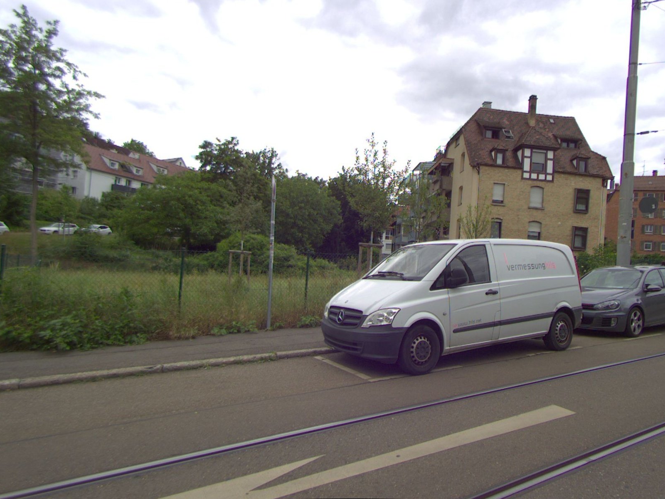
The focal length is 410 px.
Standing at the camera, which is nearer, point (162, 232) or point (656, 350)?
point (656, 350)

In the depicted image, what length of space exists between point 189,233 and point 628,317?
43252 mm

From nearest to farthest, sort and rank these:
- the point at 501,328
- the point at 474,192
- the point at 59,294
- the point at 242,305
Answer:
the point at 501,328 < the point at 59,294 < the point at 242,305 < the point at 474,192

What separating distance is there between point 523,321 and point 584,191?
34.5 meters

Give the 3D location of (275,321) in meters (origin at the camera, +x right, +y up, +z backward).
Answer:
(-1.16, -1.42, -8.53)

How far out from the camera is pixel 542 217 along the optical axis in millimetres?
34708

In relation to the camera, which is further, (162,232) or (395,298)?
(162,232)

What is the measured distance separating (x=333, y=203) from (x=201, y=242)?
17.6m

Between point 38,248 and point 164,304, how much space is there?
32.4 m

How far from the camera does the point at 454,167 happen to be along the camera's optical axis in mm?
38997

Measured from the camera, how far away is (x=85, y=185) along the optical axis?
72.0m

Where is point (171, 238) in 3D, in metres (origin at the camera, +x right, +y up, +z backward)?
(-18.76, 1.23, -49.10)

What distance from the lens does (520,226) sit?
34611 mm

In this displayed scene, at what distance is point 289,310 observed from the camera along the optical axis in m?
8.75

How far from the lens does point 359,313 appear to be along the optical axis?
5.51 m

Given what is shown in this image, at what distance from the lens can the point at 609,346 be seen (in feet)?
22.3

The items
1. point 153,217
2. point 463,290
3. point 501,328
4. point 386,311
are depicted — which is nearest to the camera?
point 386,311

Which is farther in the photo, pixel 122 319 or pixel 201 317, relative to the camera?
pixel 201 317

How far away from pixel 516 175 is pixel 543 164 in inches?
104

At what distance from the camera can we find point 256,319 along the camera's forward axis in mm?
8487

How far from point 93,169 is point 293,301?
77.1 metres

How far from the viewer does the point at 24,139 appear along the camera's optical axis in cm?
2856

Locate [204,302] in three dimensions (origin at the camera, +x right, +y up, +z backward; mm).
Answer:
(-2432, -976, -7947)
